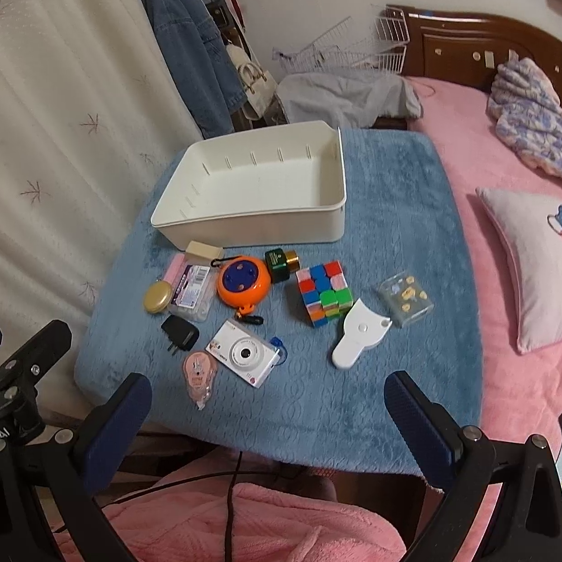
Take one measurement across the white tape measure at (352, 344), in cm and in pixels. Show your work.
Physical size ~ 7.9 cm
Edges: (337, 368), (374, 312)
Apparent size = sqrt((374 - 337)**2 + (368 - 312)**2) = 67 px
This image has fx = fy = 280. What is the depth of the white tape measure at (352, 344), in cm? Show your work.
Distance = focal length * physical size / apparent size = 280 * 7.9 / 67 = 33.0 cm
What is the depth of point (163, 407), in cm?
34.8
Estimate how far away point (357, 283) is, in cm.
36.3
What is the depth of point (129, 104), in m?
0.528
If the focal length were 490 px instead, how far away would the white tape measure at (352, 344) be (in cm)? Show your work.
Distance = focal length * physical size / apparent size = 490 * 7.9 / 67 = 57.8 cm
